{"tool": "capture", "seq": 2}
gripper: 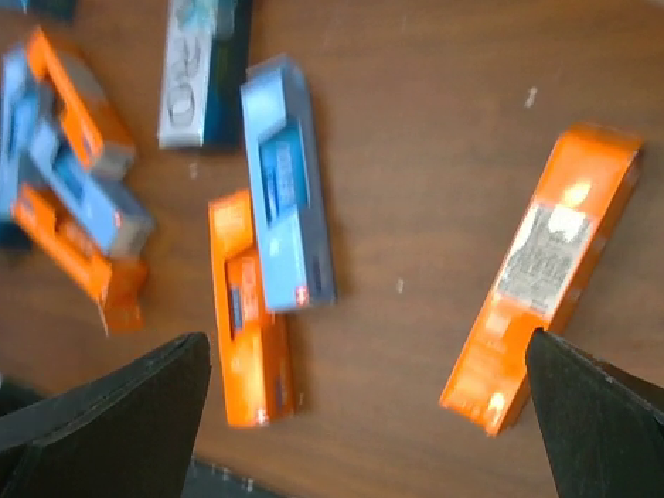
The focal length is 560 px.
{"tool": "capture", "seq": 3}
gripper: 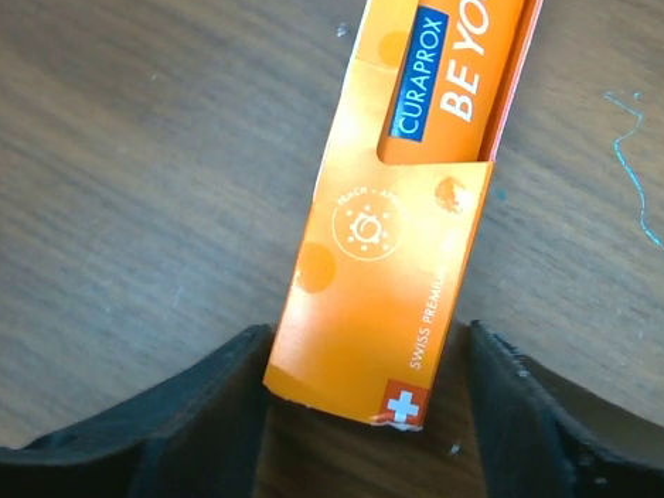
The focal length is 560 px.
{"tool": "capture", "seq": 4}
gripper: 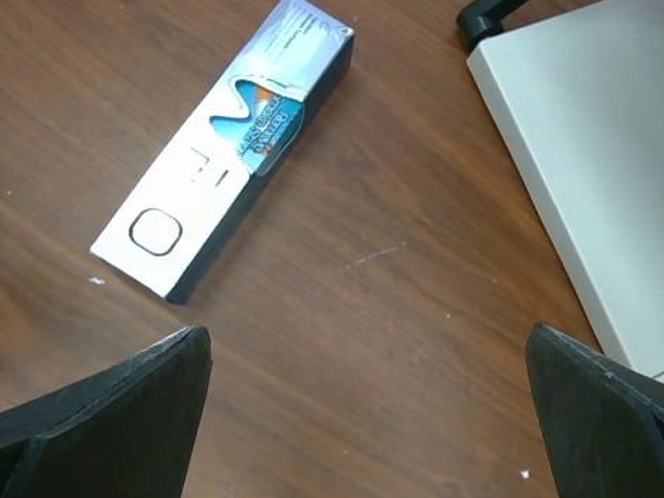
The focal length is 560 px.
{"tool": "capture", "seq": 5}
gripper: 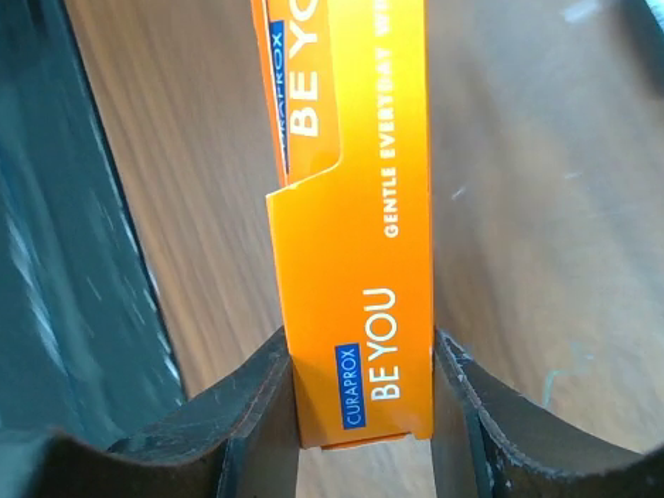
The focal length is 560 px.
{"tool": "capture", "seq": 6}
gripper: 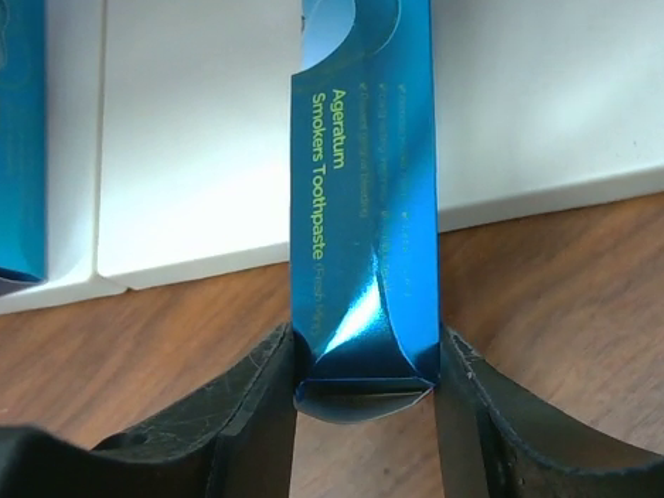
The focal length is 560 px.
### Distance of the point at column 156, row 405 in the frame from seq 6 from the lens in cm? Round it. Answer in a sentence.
The depth of the point at column 156, row 405 in the frame from seq 6 is 23 centimetres.

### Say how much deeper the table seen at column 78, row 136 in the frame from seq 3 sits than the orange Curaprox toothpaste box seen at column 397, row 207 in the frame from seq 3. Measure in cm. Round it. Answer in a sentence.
The range offset of the table seen at column 78, row 136 in the frame from seq 3 beyond the orange Curaprox toothpaste box seen at column 397, row 207 in the frame from seq 3 is 4 centimetres.

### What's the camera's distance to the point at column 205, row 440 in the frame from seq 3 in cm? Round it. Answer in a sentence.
Along the camera's viewing axis, the point at column 205, row 440 in the frame from seq 3 is 10 centimetres out.

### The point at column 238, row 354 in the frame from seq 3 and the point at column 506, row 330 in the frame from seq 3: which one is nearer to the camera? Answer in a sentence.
When the point at column 238, row 354 in the frame from seq 3 and the point at column 506, row 330 in the frame from seq 3 are compared by distance to the camera, the closer is the point at column 238, row 354 in the frame from seq 3.

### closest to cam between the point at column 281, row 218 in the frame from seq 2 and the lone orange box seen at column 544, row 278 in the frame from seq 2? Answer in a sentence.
Comparing the point at column 281, row 218 in the frame from seq 2 with the lone orange box seen at column 544, row 278 in the frame from seq 2, the nearer to the camera is the lone orange box seen at column 544, row 278 in the frame from seq 2.

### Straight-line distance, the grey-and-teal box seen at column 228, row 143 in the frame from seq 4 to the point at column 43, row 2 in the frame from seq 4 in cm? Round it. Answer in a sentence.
As the crow flies, the grey-and-teal box seen at column 228, row 143 in the frame from seq 4 to the point at column 43, row 2 in the frame from seq 4 is 17 centimetres.

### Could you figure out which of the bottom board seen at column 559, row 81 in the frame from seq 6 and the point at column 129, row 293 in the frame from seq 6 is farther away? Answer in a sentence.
Between the bottom board seen at column 559, row 81 in the frame from seq 6 and the point at column 129, row 293 in the frame from seq 6, the one lying at greater depth is the point at column 129, row 293 in the frame from seq 6.

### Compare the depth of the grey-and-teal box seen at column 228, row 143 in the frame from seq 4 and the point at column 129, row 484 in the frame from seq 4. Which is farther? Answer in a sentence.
As for the grey-and-teal box seen at column 228, row 143 in the frame from seq 4 and the point at column 129, row 484 in the frame from seq 4, the farther away is the grey-and-teal box seen at column 228, row 143 in the frame from seq 4.

